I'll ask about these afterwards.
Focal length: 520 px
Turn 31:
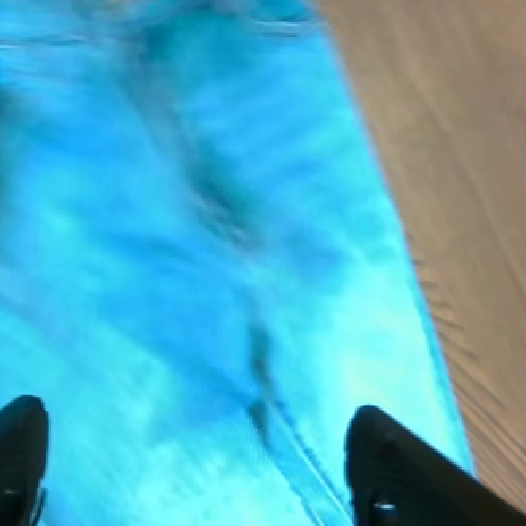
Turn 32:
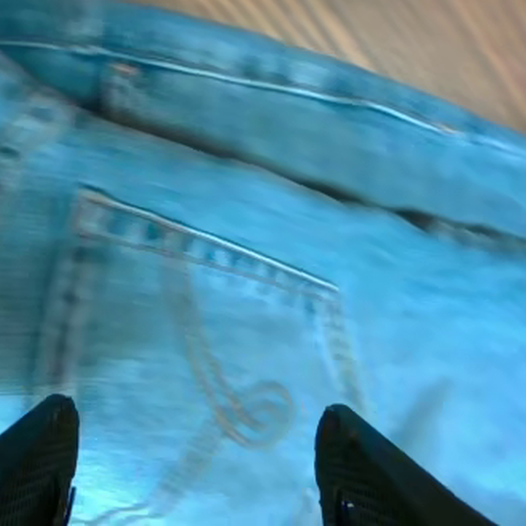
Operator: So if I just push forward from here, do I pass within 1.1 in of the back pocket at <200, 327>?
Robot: No
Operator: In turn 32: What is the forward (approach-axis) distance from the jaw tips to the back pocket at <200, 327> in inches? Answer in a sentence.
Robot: I'd say 5 in.
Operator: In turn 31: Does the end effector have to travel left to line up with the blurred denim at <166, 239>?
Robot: Yes
